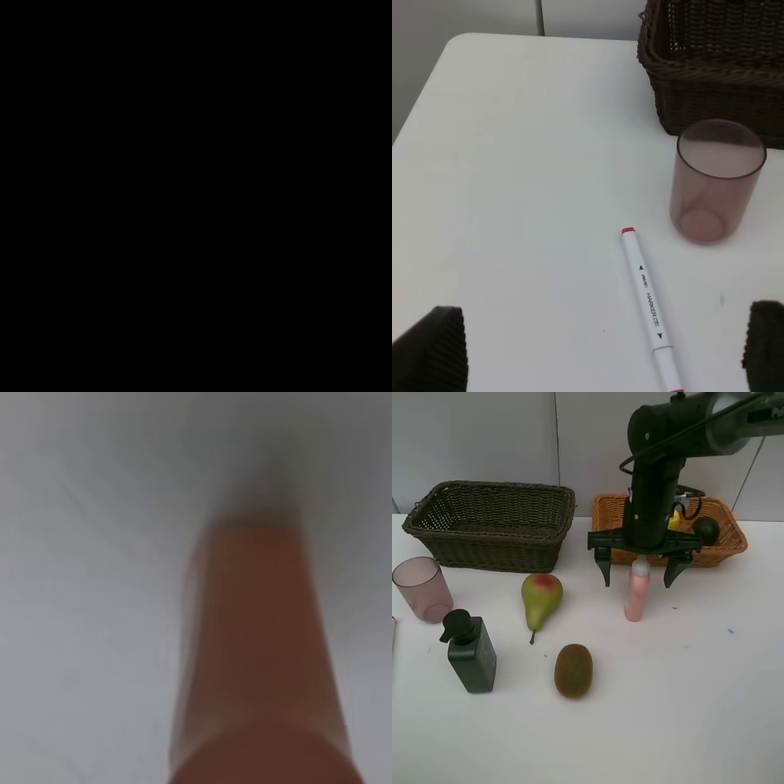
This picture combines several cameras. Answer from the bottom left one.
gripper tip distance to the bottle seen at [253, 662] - 1.7 cm
